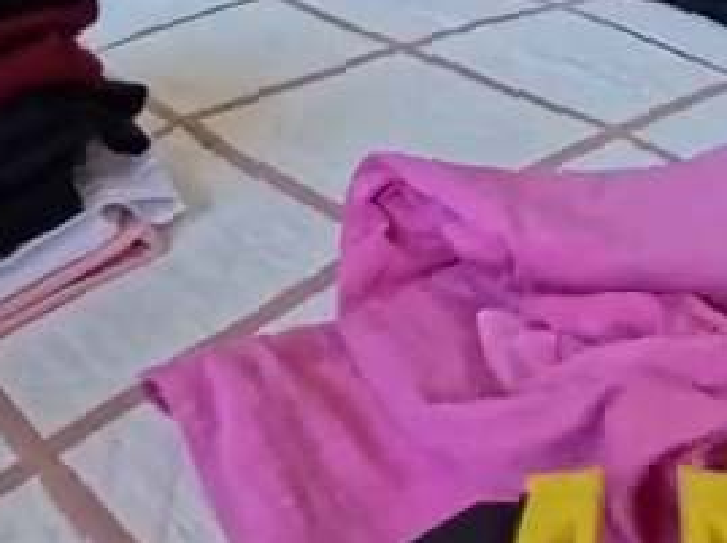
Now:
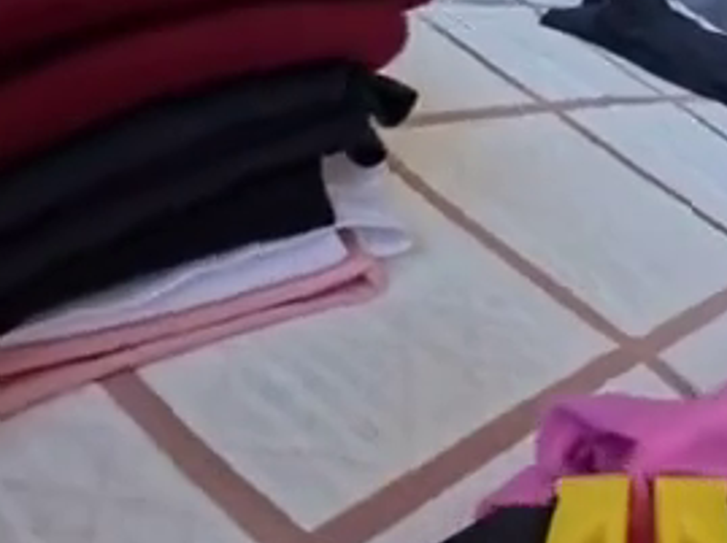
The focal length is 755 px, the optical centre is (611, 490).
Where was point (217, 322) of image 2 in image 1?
[27, 307]
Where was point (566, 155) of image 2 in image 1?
[401, 86]
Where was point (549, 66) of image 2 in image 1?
[420, 9]
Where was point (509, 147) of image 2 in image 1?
[340, 94]
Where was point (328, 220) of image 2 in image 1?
[82, 206]
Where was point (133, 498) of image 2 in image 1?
out of view
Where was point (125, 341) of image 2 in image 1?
out of view
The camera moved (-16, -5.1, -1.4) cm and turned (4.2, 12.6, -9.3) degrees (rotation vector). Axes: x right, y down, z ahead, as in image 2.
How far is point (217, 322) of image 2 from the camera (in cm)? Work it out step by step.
In image 1: (27, 307)
Lens distortion: too large to triangulate
Depth ≈ 22.4 cm
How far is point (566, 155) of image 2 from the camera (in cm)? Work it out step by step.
In image 1: (401, 86)
Lens distortion: too large to triangulate
Depth ≈ 43.3 cm
